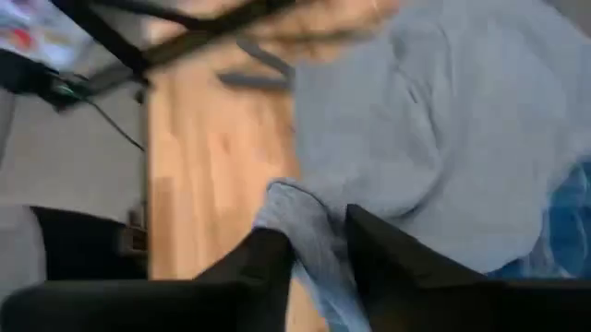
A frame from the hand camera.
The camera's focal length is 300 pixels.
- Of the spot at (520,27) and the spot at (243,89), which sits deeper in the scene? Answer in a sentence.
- Between the spot at (520,27) and the spot at (243,89), the more distant from the lens is the spot at (243,89).
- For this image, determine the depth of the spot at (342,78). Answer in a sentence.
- Along the camera's viewing axis, the spot at (342,78) is 49.3cm out.
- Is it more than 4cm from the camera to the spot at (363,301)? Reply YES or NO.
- YES
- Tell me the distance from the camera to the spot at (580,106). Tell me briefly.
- From the lens, the spot at (580,106) is about 35.5cm away.
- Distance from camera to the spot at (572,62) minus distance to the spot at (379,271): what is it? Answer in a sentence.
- Along the optical axis, the spot at (572,62) is offset behind the spot at (379,271) by 30.9cm.
